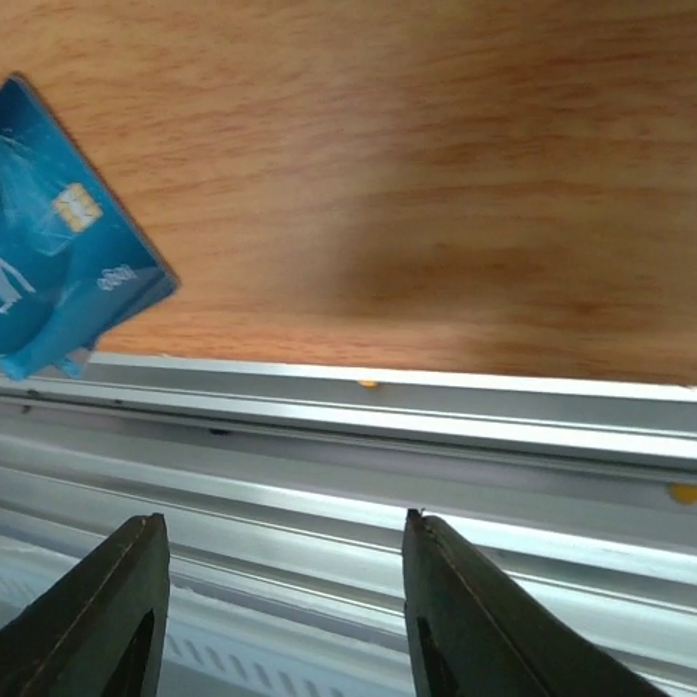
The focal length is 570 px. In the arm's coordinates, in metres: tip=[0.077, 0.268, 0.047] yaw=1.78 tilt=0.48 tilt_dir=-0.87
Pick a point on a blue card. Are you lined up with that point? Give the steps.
Blue card: pixel (35, 260)
Going straight down, the gripper lands at: (370, 383)
Error right in the picture: about -0.086 m
Error up in the picture: about 0.014 m
Picture right, in the arm's axes = (cos(yaw), sin(yaw)) = (cos(1.78), sin(1.78)) = (-0.208, 0.978)
Picture up, in the arm's axes = (-sin(yaw), cos(yaw)) = (-0.978, -0.208)
Move = error right * picture right + error up * picture up = -0.086 * (-0.208, 0.978) + 0.014 * (-0.978, -0.208) = (0.004, -0.087) m
Target = tip + move = (0.077, 0.268) + (0.004, -0.087) = (0.081, 0.181) m
Distance to move = sqrt(0.004^2 + (-0.087)^2) = 0.087 m
Lined up (within 0.02 m)? 0.087 >= 0.02, so no
